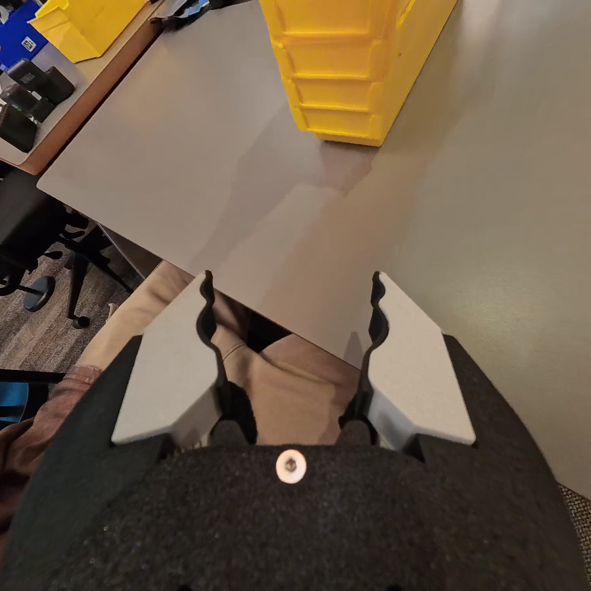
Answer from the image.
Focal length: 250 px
(1) Report the depth value at the point at column 291, row 311. [inches]
Solution: ~9.3 inches
(2) Report the depth value at the point at column 238, row 153. [inches]
Solution: ~14.0 inches
(3) Report the depth value at the point at column 565, row 321. [inches]
Solution: ~6.4 inches
(4) Report the depth value at the point at column 206, row 336. [inches]
Solution: ~3.9 inches
(5) Report the depth value at the point at column 540, row 210. [inches]
Solution: ~7.6 inches
